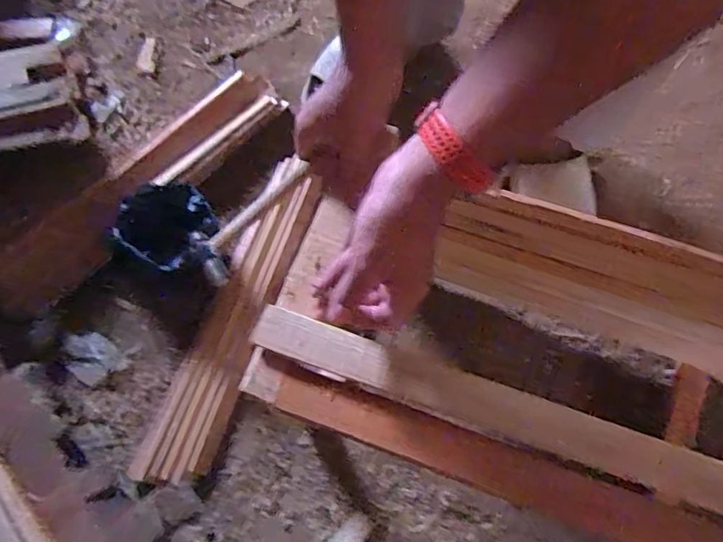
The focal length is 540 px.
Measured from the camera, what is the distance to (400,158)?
0.400m

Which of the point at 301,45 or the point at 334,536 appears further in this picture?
the point at 301,45

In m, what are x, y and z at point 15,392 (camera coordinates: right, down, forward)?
(-0.322, 0.112, 0.525)

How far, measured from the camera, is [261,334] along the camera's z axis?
1.563ft

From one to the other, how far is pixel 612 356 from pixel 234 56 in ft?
2.682

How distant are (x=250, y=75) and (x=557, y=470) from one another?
0.792 m

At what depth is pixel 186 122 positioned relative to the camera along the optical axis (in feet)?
3.000

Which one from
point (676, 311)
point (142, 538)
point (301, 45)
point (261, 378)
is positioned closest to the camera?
point (261, 378)

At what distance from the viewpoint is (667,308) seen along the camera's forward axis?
2.663ft

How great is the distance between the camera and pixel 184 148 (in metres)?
0.888

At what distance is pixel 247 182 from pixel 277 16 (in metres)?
0.344

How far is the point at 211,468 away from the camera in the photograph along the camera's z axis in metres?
0.756

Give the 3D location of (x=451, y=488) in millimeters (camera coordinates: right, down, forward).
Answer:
(122, 294, 744)

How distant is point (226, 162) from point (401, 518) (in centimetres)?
59.4

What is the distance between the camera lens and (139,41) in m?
1.008

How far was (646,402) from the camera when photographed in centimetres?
76.5

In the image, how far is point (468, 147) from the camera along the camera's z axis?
1.196 feet

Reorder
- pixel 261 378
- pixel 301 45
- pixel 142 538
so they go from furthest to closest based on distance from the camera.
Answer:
pixel 301 45 > pixel 142 538 > pixel 261 378

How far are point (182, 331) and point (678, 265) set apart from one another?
0.784m

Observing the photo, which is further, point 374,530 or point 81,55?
point 81,55

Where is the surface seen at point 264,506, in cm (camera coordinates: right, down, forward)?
(-12.9, 31.5, 75.0)

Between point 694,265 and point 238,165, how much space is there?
29.52 inches

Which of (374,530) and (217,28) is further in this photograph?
(217,28)
